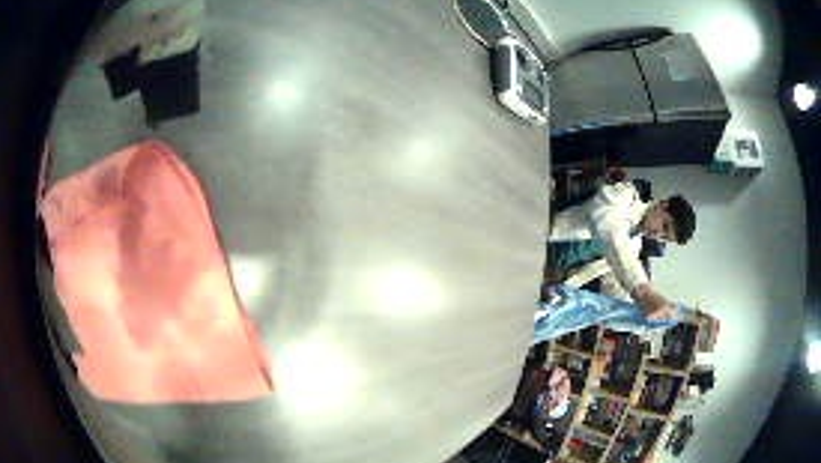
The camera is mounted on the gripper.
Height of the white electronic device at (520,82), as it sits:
59 mm
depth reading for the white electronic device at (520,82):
358 mm
